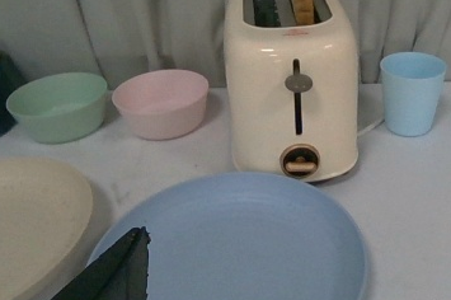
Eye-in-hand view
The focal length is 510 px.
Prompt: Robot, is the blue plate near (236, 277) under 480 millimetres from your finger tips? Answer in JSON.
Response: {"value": true}

